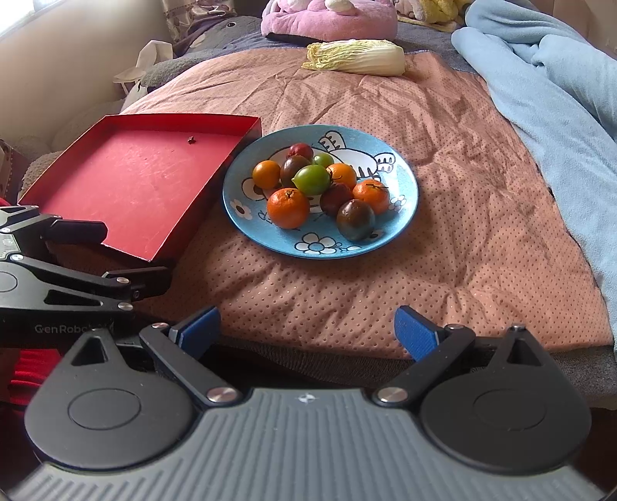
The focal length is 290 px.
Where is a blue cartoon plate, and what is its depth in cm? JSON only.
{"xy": [405, 216], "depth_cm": 26.4}
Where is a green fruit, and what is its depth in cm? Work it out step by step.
Pixel: (311, 179)
Opposite edges: (301, 168), (324, 191)
Size in pixels = sqrt((324 - 301)**2 + (191 - 168)**2) = 33 px
Real size ~ 3.1 cm
Distance = focal length * real size / size in pixels = 290 * 3.1 / 33 = 27.2 cm
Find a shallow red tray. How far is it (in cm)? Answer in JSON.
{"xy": [131, 185], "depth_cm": 32.4}
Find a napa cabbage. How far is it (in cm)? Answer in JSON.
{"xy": [357, 56], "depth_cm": 46.8}
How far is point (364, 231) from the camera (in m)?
0.254
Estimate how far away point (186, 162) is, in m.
0.346
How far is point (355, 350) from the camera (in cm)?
21.2
